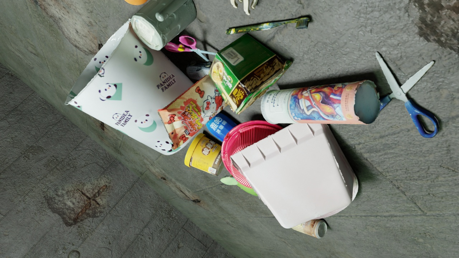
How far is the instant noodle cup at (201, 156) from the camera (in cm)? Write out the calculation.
Endpoints: (188, 149), (223, 166)
Physical size ≈ 13.1 cm
Size in the image = √((223 − 188)² + (166 − 149)²) = 39 px
Focal length ≈ 330 px
Depth = focal length × physical size ÷ size in the image = 330 × 13.1 ÷ 39 = 110.8 cm
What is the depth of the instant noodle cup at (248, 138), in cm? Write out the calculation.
Endpoints: (267, 122), (236, 180)
Physical size ≈ 16.1 cm
Size in the image = √((267 − 236)² + (180 − 122)²) = 66 px
Depth = focal length × physical size ÷ size in the image = 330 × 16.1 ÷ 66 = 80.5 cm
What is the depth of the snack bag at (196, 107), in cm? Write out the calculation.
Endpoints: (166, 130), (219, 91)
Physical size ≈ 14.0 cm
Size in the image = √((219 − 166)² + (130 − 91)²) = 66 px
Depth = focal length × physical size ÷ size in the image = 330 × 14.0 ÷ 66 = 70.0 cm
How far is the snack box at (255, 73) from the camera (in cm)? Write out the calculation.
Endpoints: (232, 111), (291, 61)
Physical size ≈ 14.6 cm
Size in the image = √((291 − 232)² + (111 − 61)²) = 77 px
Depth = focal length × physical size ÷ size in the image = 330 × 14.6 ÷ 77 = 62.6 cm
